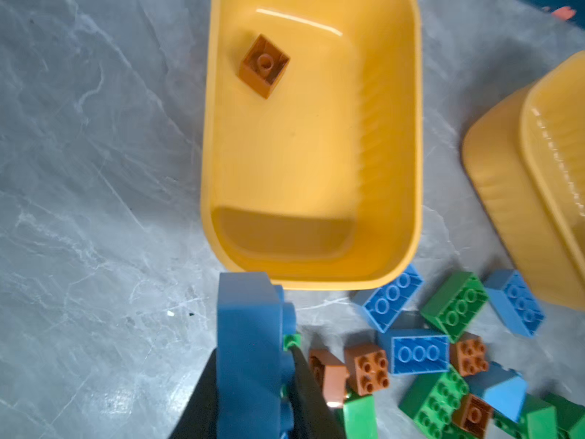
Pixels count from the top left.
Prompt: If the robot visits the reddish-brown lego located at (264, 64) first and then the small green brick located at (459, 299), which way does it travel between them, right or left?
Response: right

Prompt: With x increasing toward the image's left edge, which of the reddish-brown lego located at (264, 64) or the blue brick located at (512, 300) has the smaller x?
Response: the blue brick

